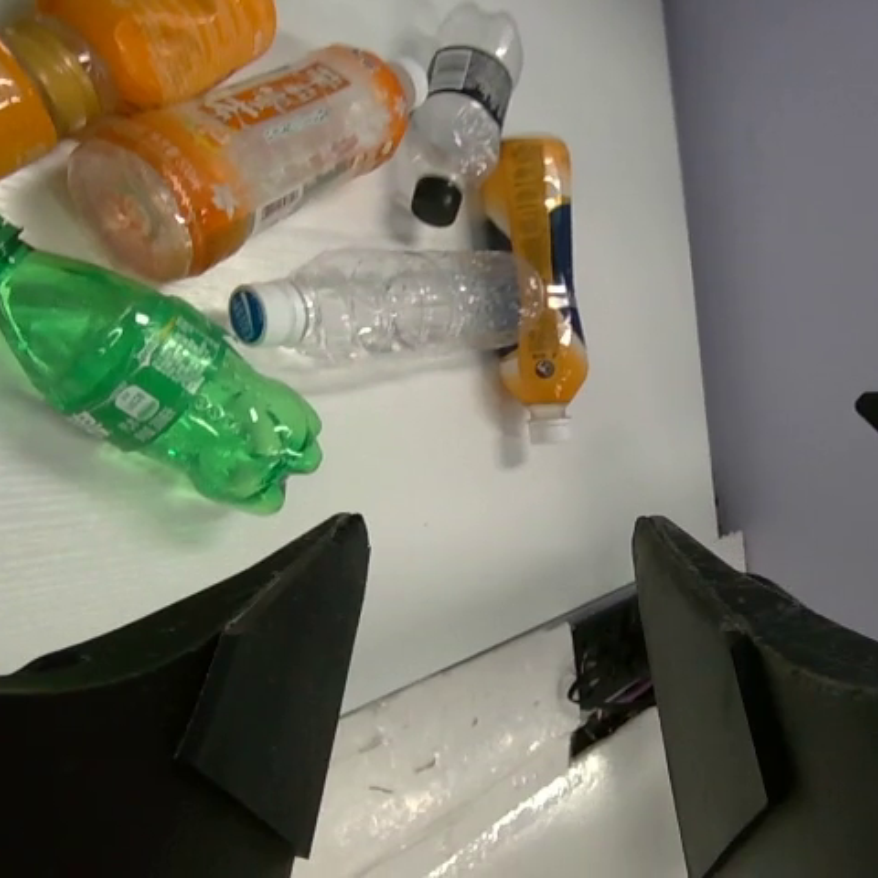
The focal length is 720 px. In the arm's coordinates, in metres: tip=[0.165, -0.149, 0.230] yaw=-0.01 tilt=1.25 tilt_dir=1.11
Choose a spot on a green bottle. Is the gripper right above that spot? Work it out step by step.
Green bottle: at (125, 357)
Going straight down, the gripper lands at: (61, 540)
Offset right in the image ≈ -0.003 m
Offset up in the image ≈ 0.066 m
Image right, in the arm's axes = (cos(yaw), sin(yaw)) = (cos(-0.01), sin(-0.01)) = (1.000, -0.010)
Image up, in the arm's axes = (-sin(yaw), cos(yaw)) = (0.010, 1.000)
Move = offset right × image right + offset up × image up = -0.003 × (1.000, -0.010) + 0.066 × (0.010, 1.000) = (-0.002, 0.066) m
Goal = tip + move = (0.165, -0.149) + (-0.002, 0.066) = (0.163, -0.083) m
Length of the move = √((-0.002)² + 0.066²) = 0.066 m
Lined up (within 0.02 m)? 0.066 ≥ 0.02, so no
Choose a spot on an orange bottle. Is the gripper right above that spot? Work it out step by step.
Orange bottle: at (189, 178)
Going straight down, the gripper lands at: (61, 540)
Offset right in the image ≈ 0.012 m
Offset up in the image ≈ 0.139 m
Image right, in the arm's axes = (cos(yaw), sin(yaw)) = (cos(-0.01), sin(-0.01)) = (1.000, -0.010)
Image up, in the arm's axes = (-sin(yaw), cos(yaw)) = (0.010, 1.000)
Move = offset right × image right + offset up × image up = 0.012 × (1.000, -0.010) + 0.139 × (0.010, 1.000) = (0.013, 0.139) m
Goal = tip + move = (0.165, -0.149) + (0.013, 0.139) = (0.178, -0.010) m
Length of the move = √(0.013² + 0.139²) = 0.140 m
Lined up (within 0.02 m)? 0.140 ≥ 0.02, so no
